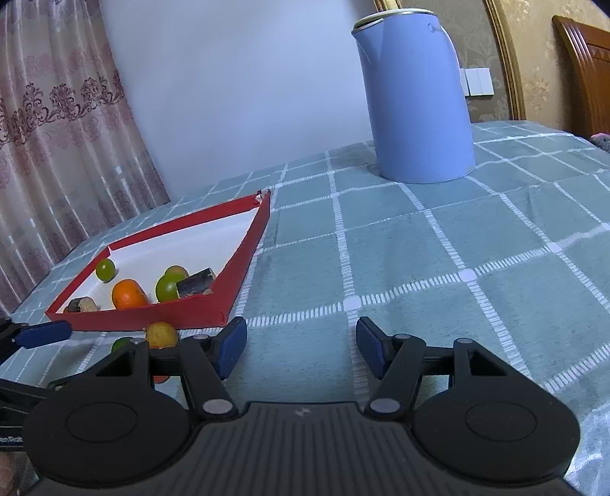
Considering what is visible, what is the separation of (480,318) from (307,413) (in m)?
0.140

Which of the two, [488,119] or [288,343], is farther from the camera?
[488,119]

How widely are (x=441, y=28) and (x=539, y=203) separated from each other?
0.786 feet

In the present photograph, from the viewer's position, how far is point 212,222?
370 millimetres

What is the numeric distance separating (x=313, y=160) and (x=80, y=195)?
101.5 centimetres

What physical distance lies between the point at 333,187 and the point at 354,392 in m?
0.303

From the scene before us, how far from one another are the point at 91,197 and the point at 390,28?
1255 millimetres

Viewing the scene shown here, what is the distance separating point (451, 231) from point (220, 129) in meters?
1.083

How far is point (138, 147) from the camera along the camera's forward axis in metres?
1.209

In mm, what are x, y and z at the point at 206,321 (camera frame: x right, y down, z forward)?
(-73, 52, 209)

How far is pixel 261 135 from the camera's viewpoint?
1045mm

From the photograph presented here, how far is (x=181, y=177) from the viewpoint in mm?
1265

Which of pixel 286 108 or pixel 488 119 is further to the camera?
pixel 286 108

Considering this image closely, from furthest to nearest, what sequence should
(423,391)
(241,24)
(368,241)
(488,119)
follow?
(241,24) > (488,119) > (368,241) > (423,391)

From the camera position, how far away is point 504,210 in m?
0.222

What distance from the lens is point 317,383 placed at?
0.484ft

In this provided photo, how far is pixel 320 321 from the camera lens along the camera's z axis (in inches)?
7.43

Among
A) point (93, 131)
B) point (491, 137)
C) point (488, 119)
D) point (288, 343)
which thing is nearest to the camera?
point (288, 343)

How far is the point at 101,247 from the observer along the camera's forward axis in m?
0.551

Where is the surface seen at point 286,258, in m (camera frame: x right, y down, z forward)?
(-0.014, 0.004, 0.270)

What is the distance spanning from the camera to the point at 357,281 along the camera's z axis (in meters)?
0.212

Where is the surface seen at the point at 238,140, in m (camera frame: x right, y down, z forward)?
(-0.255, -0.459, 1.082)

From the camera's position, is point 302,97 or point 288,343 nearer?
point 288,343
